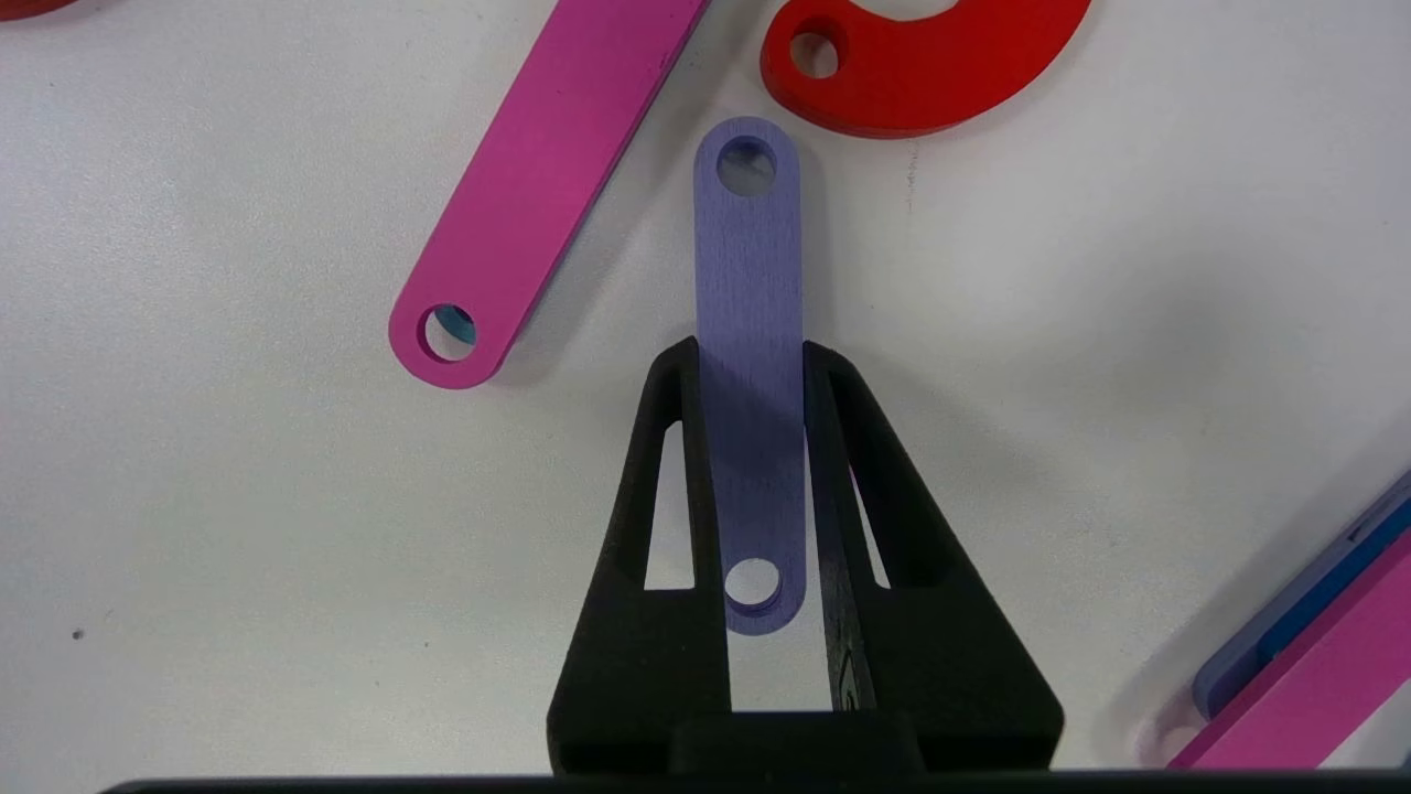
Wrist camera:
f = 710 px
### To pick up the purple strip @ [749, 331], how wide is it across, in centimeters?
1.7

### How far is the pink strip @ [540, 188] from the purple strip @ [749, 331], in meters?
0.041

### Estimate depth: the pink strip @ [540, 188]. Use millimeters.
115

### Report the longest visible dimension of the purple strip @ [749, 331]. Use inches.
3.4

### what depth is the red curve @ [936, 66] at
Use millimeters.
120

